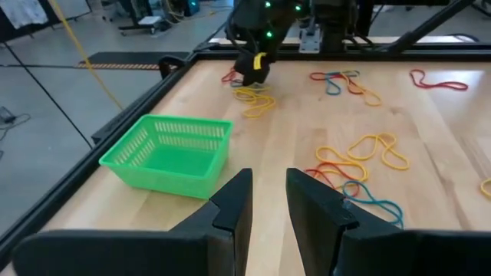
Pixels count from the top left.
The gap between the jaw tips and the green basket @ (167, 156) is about 31.7 centimetres.
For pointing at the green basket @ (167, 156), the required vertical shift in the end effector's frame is down.
